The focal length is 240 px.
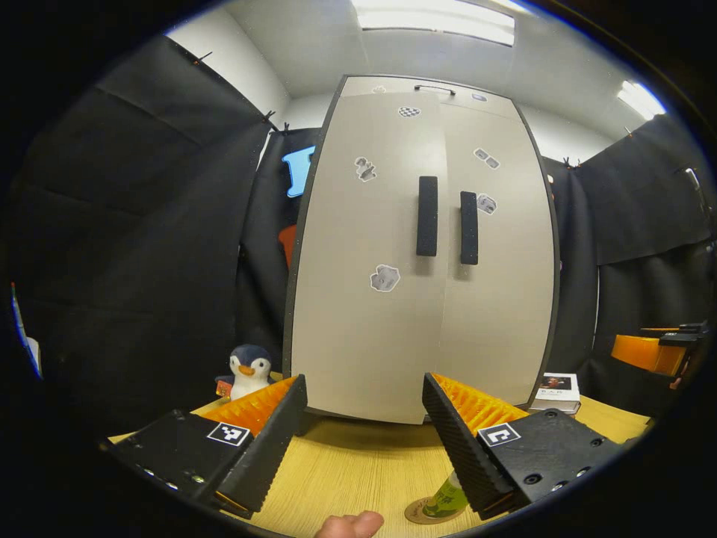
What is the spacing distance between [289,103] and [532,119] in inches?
76.01

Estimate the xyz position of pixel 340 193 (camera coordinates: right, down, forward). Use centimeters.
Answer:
(-3.0, -14.2, 38.2)

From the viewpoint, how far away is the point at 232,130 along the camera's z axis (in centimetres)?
73.2

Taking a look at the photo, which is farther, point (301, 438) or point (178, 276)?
point (178, 276)

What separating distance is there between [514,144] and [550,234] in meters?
0.249

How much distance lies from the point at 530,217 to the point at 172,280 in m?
0.953

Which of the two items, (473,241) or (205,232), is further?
(205,232)

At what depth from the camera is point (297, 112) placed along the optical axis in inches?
59.47

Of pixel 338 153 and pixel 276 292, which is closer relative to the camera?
pixel 338 153

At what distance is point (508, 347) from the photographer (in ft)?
1.099

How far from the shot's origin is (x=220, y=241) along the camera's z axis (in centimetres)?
81.5

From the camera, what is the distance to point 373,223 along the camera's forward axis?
0.355 meters

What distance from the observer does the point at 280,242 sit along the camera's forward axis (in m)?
1.006

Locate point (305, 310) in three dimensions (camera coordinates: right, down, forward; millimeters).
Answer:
(-83, 72, 362)

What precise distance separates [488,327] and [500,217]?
0.727ft

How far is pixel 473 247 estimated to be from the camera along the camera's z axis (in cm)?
35.4

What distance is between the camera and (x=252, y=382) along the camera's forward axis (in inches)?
19.32
